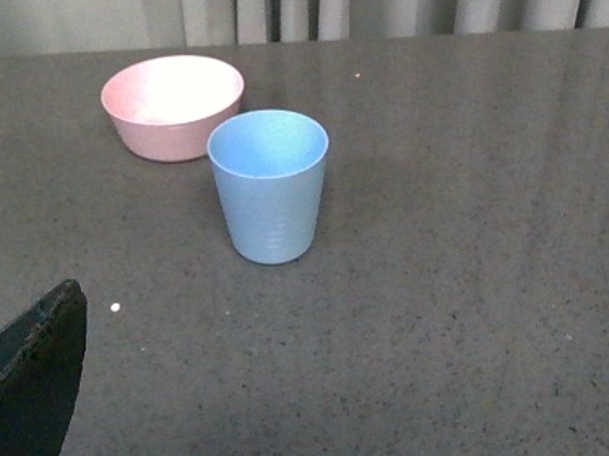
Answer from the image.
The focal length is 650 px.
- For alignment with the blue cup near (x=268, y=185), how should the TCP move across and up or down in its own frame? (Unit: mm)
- left 26 millimeters, down 140 millimeters
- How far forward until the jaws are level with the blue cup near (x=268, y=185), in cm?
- roughly 24.6 centimeters
